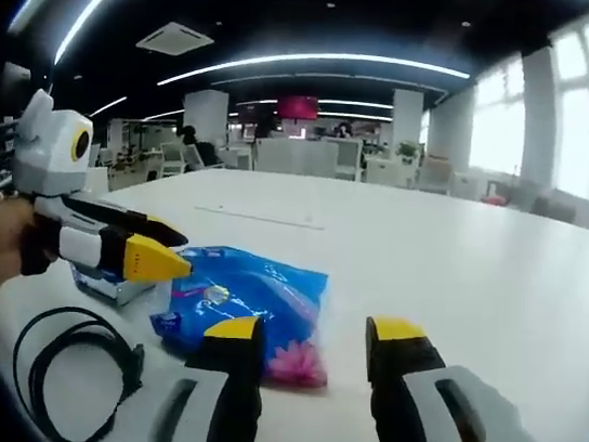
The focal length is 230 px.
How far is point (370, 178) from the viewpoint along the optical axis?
2.749 meters

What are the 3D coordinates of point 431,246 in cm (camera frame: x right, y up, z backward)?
(24.2, -4.7, -35.4)

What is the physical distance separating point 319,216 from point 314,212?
22 millimetres

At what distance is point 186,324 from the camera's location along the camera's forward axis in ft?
0.449

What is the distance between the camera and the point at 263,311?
0.466ft

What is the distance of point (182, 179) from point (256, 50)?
10.899ft

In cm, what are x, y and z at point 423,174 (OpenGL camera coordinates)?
(165.2, 58.9, -256.0)

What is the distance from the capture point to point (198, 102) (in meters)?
3.991

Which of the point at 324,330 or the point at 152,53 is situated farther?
the point at 152,53

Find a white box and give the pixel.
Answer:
(106, 281)

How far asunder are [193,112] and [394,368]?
198.89 inches

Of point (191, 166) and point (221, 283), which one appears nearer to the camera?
point (221, 283)

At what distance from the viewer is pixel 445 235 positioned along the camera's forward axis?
1.328ft

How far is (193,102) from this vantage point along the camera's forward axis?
3.966 metres

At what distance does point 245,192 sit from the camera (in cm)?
66.4

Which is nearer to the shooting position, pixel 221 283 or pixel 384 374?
pixel 384 374

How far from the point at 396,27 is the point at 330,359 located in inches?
141.95

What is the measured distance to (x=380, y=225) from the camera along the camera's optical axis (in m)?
0.444
